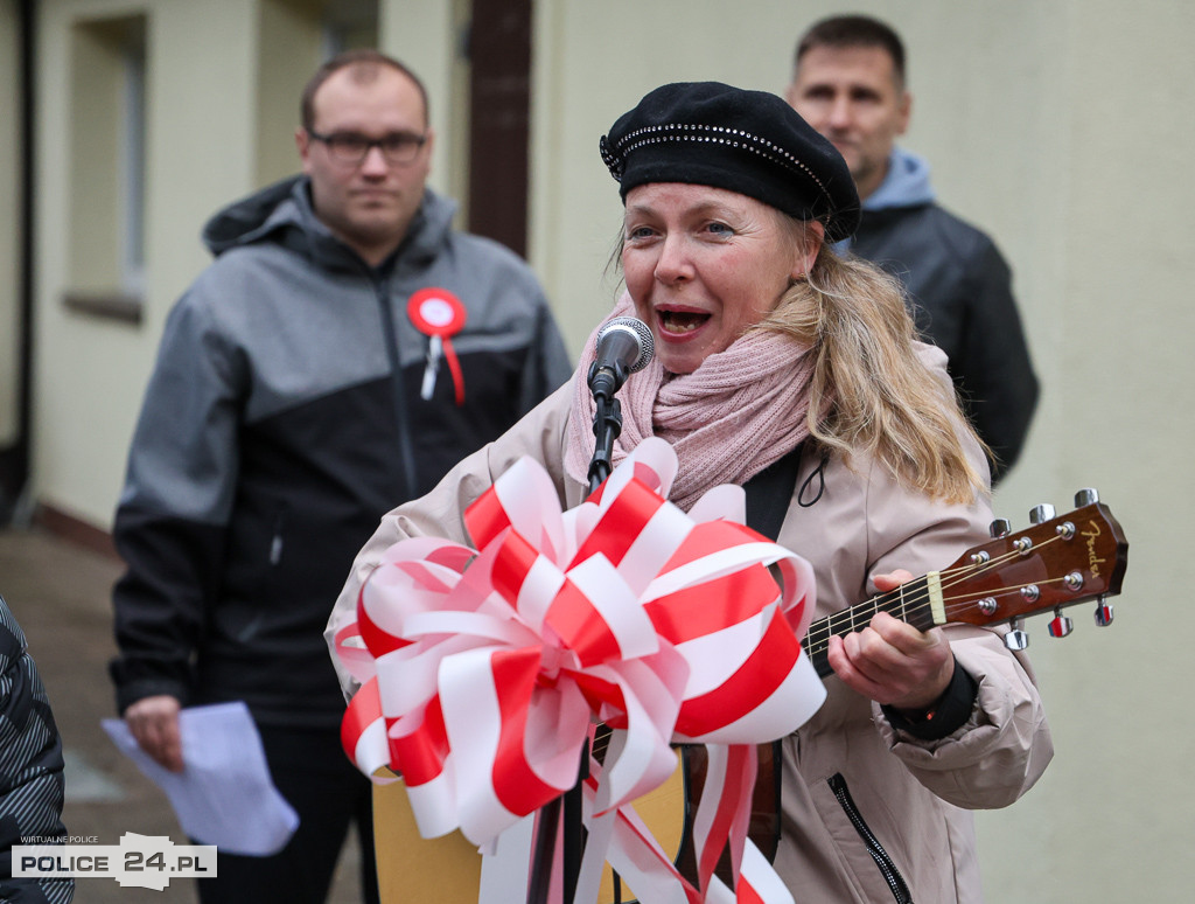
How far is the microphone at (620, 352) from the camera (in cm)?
367.8
